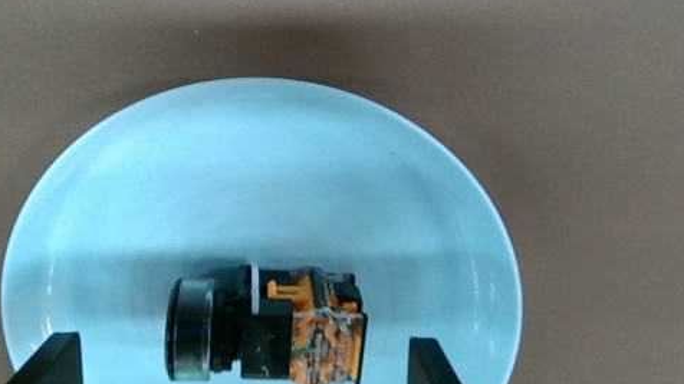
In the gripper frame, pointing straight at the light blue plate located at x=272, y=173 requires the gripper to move up.
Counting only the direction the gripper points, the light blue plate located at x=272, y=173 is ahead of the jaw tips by 4 centimeters.
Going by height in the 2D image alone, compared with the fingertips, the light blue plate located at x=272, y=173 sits higher.
